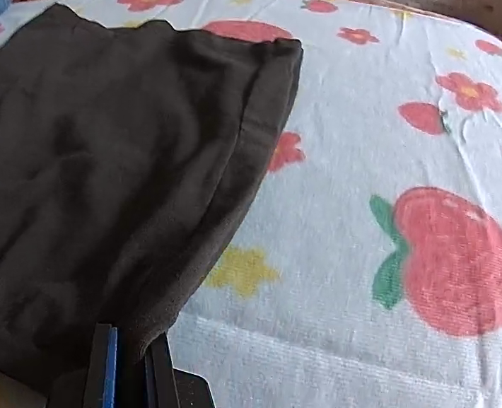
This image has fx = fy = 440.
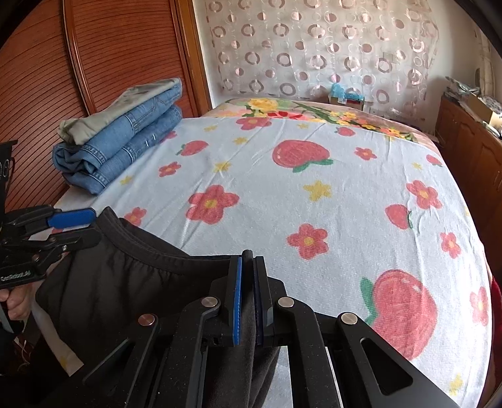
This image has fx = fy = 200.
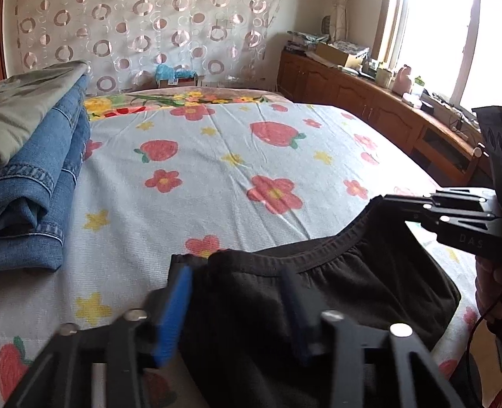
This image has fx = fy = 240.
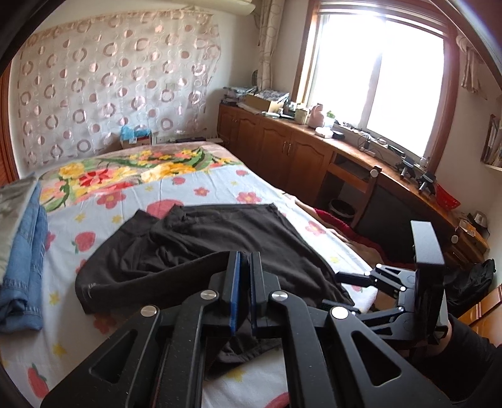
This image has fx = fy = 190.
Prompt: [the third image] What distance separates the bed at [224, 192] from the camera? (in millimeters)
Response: Looks like 214 mm.

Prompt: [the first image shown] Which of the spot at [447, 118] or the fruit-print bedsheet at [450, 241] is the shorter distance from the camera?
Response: The fruit-print bedsheet at [450, 241] is closer to the camera.

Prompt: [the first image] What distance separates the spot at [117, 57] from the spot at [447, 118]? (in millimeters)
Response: Somewhere around 227 mm.

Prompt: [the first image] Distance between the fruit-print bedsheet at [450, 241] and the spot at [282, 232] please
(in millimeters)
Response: I'd say 79 mm.

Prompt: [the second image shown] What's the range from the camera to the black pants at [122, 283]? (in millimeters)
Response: That's 138 mm.

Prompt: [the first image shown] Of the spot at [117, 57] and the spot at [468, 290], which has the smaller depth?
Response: The spot at [468, 290], I think.

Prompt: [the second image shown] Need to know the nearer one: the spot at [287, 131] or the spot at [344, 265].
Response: the spot at [344, 265]

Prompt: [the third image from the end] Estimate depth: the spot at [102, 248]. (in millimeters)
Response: Approximately 160 mm.

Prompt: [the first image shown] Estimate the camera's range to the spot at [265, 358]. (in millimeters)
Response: 145 mm, roughly.

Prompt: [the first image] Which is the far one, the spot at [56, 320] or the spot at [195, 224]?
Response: The spot at [195, 224], by depth.

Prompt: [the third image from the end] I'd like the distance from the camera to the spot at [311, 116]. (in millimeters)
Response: Looks like 1053 mm.

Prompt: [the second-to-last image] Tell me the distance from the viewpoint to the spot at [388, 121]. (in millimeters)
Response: Close to 1192 mm.

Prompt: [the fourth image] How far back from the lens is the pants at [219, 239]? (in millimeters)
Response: The camera is 295 mm from the pants at [219, 239].

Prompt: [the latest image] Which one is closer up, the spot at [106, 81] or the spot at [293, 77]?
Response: Looks like the spot at [106, 81].

